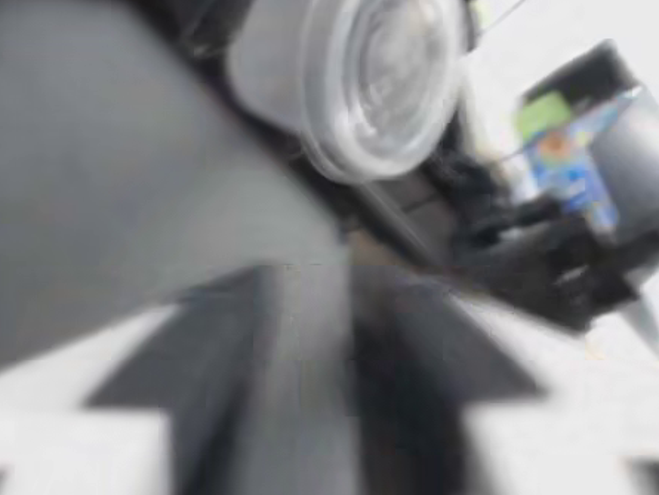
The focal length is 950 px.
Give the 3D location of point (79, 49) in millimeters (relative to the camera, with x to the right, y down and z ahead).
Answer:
(-128, -101, 482)

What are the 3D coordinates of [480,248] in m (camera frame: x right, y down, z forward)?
(0.131, 0.001, 0.823)

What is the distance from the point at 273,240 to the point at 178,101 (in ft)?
0.32

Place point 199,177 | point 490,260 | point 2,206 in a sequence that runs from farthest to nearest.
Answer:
point 490,260
point 199,177
point 2,206

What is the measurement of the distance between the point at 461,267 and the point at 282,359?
12.22 inches

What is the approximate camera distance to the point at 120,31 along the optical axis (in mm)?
527

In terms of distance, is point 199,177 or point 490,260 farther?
point 490,260

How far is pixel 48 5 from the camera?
0.48 metres

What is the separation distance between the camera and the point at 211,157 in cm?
54.2

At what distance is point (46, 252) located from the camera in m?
0.39

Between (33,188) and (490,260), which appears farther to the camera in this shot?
(490,260)

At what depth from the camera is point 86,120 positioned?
456 millimetres

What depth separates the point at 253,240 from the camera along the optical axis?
538 millimetres

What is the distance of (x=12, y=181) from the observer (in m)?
0.39

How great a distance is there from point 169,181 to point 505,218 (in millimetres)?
417

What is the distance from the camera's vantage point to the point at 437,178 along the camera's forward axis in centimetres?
86.9

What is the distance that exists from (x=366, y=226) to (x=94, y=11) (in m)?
0.26

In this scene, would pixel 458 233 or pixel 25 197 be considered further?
pixel 458 233

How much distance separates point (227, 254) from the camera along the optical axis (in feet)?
1.66

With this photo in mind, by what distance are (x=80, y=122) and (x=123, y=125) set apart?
0.03 metres

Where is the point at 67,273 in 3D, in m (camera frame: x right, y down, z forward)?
(-0.108, 0.011, 0.391)

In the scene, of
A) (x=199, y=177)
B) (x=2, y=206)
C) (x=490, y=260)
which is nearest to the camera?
(x=2, y=206)

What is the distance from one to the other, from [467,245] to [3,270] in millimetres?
539
